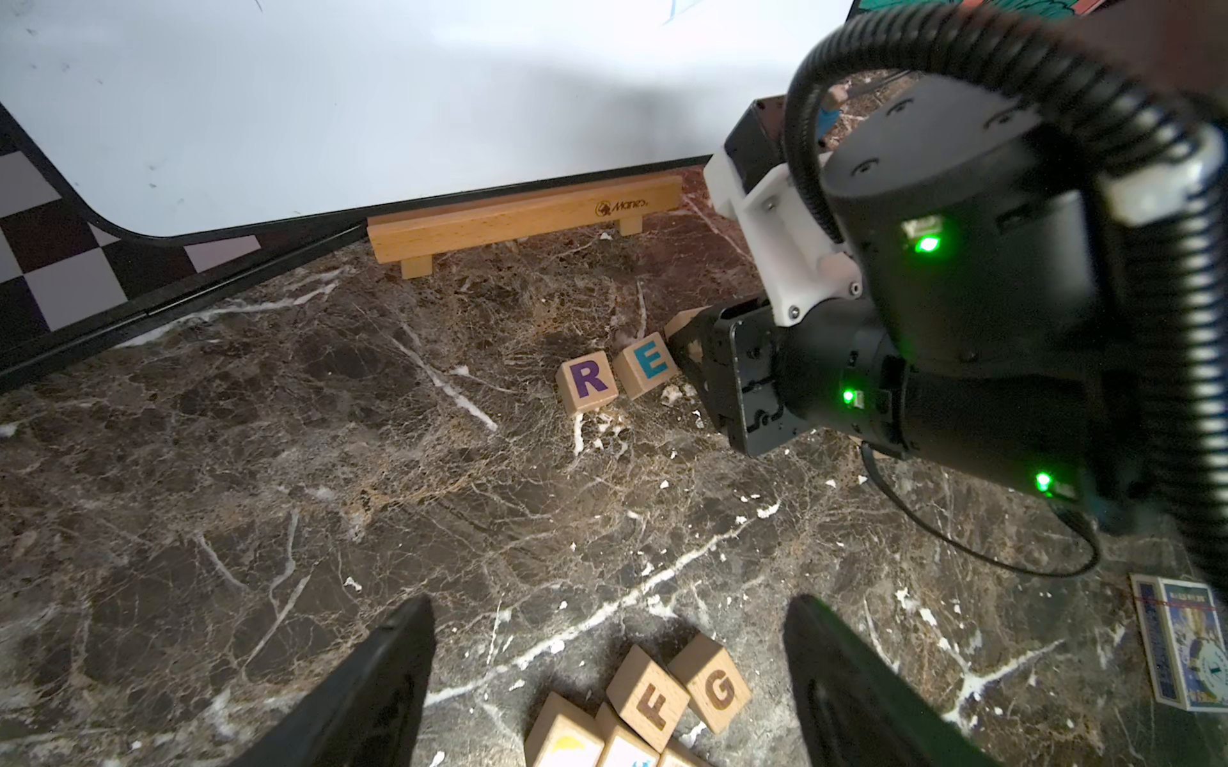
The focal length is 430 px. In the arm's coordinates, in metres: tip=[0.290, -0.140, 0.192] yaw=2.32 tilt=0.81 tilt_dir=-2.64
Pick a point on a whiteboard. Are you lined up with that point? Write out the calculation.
Whiteboard: pixel (211, 116)
Where the gripper would land if lowered vertically: (528, 553)
Gap right in the image ≈ -0.152 m
Gap up in the image ≈ 0.171 m
Image right, in the arm's axes = (cos(yaw), sin(yaw)) = (cos(2.32), sin(2.32)) = (-0.681, 0.732)
Image up, in the arm's axes = (-sin(yaw), cos(yaw)) = (-0.732, -0.681)
Move = gap right × image right + gap up × image up = -0.152 × (-0.681, 0.732) + 0.171 × (-0.732, -0.681) = (-0.022, -0.228) m
New position = tip + move = (0.290, -0.140) + (-0.022, -0.228) = (0.268, -0.368) m
Distance to move = √((-0.022)² + (-0.228)²) = 0.229 m
Lined up (within 0.02 m)? 0.229 ≥ 0.02, so no
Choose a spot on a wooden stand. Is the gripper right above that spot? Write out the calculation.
Wooden stand: pixel (411, 235)
Where the gripper would land if lowered vertically: (528, 553)
Gap right in the image ≈ -0.076 m
Gap up in the image ≈ 0.156 m
Image right, in the arm's axes = (cos(yaw), sin(yaw)) = (cos(2.32), sin(2.32)) = (-0.681, 0.732)
Image up, in the arm's axes = (-sin(yaw), cos(yaw)) = (-0.732, -0.681)
Move = gap right × image right + gap up × image up = -0.076 × (-0.681, 0.732) + 0.156 × (-0.732, -0.681) = (-0.062, -0.162) m
New position = tip + move = (0.290, -0.140) + (-0.062, -0.162) = (0.228, -0.302) m
Distance to move = √((-0.062)² + (-0.162)²) = 0.173 m
Lined up (within 0.02 m)? 0.173 ≥ 0.02, so no
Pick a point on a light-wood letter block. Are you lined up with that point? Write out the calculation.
Light-wood letter block: pixel (645, 696)
Where the gripper would land if lowered vertically: (528, 553)
Gap right in the image ≈ 0.062 m
Gap up in the image ≈ -0.066 m
Image right, in the arm's axes = (cos(yaw), sin(yaw)) = (cos(2.32), sin(2.32)) = (-0.681, 0.732)
Image up, in the arm's axes = (-sin(yaw), cos(yaw)) = (-0.732, -0.681)
Move = gap right × image right + gap up × image up = 0.062 × (-0.681, 0.732) + (-0.066) × (-0.732, -0.681) = (0.006, 0.090) m
New position = tip + move = (0.290, -0.140) + (0.006, 0.090) = (0.296, -0.050) m
Distance to move = √(0.006² + 0.090²) = 0.090 m
Lined up (within 0.02 m)? 0.090 ≥ 0.02, so no
